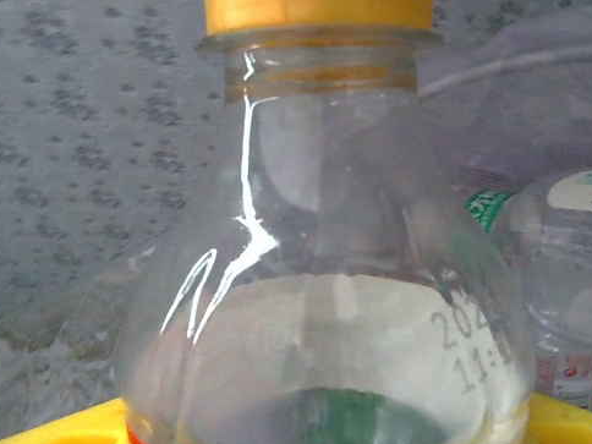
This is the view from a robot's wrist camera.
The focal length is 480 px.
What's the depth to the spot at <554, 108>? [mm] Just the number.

183

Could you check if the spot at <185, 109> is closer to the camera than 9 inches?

no

